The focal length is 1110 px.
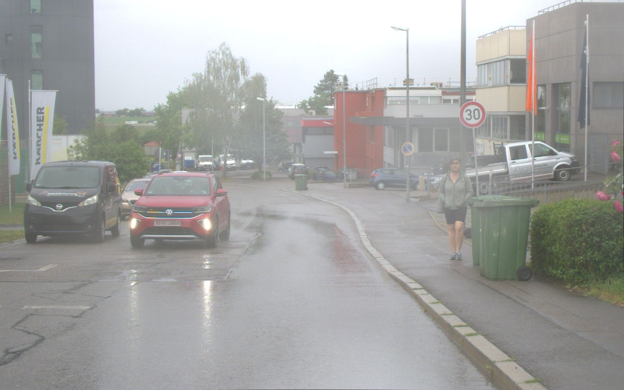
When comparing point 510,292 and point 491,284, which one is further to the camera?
point 491,284

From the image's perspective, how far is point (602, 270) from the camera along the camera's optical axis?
523 inches

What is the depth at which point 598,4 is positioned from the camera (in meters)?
49.8

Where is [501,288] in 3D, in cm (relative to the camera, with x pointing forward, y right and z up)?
(1341, 230, -116)

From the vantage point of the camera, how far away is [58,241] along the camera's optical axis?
936 inches

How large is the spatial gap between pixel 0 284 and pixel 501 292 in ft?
22.2

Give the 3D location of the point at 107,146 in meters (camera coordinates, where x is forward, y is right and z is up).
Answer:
(46.82, -8.52, 1.87)

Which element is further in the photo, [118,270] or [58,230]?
[58,230]

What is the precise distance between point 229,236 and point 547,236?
963 cm

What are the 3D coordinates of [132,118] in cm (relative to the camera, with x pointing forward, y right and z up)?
(5726, -913, 369)

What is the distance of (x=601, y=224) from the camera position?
1327 cm

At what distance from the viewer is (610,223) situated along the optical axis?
43.6ft

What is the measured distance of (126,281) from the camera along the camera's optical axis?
15.7 m

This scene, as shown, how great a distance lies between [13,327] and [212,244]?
11949 mm

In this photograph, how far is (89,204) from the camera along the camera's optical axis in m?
24.1

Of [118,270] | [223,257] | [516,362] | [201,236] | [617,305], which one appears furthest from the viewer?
[201,236]

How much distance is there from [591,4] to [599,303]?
40.2m

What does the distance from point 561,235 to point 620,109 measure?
124 feet

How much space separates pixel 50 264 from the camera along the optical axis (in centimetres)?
1827

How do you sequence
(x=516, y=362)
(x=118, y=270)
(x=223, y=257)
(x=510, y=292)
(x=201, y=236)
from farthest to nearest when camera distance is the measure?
(x=201, y=236) > (x=223, y=257) > (x=118, y=270) > (x=510, y=292) > (x=516, y=362)

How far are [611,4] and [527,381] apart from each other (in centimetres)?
4465

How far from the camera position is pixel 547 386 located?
7415 millimetres

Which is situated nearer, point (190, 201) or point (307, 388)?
point (307, 388)
